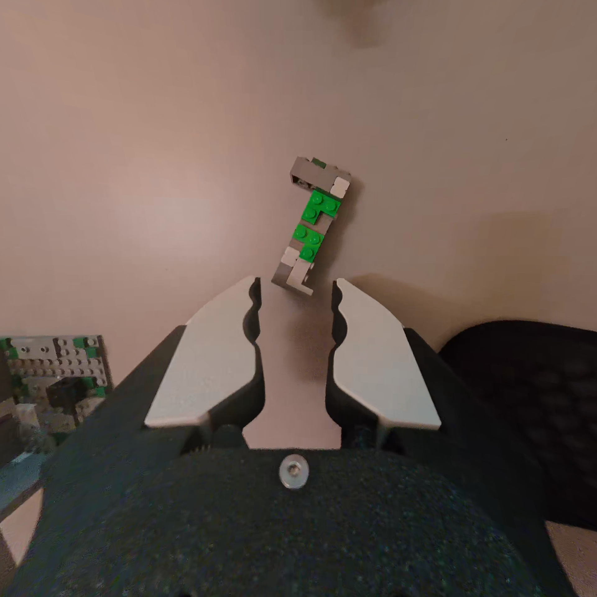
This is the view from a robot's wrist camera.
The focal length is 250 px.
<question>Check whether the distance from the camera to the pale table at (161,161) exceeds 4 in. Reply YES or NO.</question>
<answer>YES</answer>
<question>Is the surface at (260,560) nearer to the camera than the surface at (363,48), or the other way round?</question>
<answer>surface at (260,560)</answer>
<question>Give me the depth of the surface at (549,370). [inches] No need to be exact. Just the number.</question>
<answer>6</answer>
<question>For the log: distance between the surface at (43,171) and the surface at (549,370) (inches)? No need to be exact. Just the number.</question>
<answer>13</answer>
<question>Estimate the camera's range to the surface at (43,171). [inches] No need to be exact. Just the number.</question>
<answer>7</answer>
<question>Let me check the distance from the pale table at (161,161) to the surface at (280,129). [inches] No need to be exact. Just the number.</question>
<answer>3</answer>
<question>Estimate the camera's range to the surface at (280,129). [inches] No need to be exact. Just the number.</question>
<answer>6</answer>
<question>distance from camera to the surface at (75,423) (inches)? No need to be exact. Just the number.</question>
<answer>8</answer>
